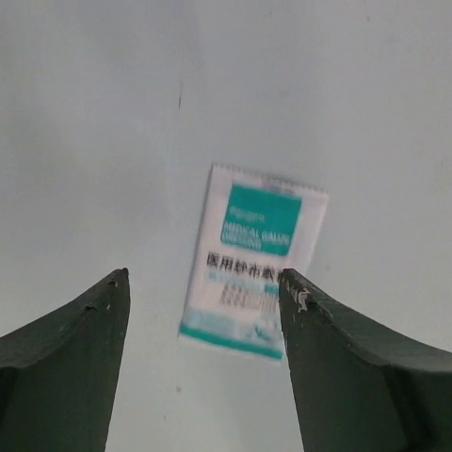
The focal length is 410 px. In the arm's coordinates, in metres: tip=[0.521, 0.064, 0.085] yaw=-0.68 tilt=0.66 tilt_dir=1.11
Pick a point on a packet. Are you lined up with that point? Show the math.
Packet: at (264, 211)
Spot straight below the gripper: (225, 235)
Error right in the picture ≈ 0.021 m
Error up in the picture ≈ 0.013 m
Picture right, in the arm's axes = (cos(yaw), sin(yaw)) = (cos(-0.68), sin(-0.68)) = (0.778, -0.629)
Picture up, in the arm's axes = (-sin(yaw), cos(yaw)) = (0.629, 0.778)
Move = error right × picture right + error up × picture up = 0.021 × (0.778, -0.629) + 0.013 × (0.629, 0.778) = (0.025, -0.003) m
Target = tip + move = (0.521, 0.064) + (0.025, -0.003) = (0.546, 0.061) m
Length of the move = √(0.025² + (-0.003)²) = 0.025 m
Lined up (within 0.02 m)? 0.025 ≥ 0.02, so no
